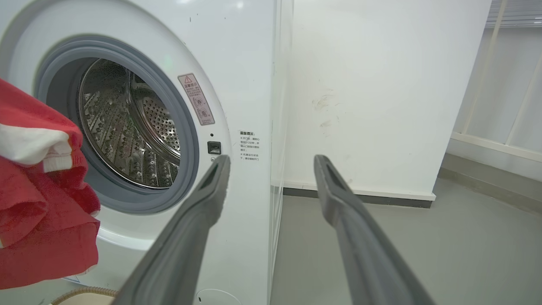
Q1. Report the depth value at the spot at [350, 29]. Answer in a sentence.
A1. The depth of the spot at [350, 29] is 30.2in.

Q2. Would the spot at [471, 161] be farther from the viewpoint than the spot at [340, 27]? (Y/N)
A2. Y.

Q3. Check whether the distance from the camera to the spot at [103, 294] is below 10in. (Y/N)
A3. N.

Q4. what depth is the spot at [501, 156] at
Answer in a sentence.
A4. The z-distance from the camera to the spot at [501, 156] is 47.3in.

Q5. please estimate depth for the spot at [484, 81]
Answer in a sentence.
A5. The estimated depth of the spot at [484, 81] from the camera is 44.5in.

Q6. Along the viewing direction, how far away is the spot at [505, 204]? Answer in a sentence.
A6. The range from the camera to the spot at [505, 204] is 39.4in.

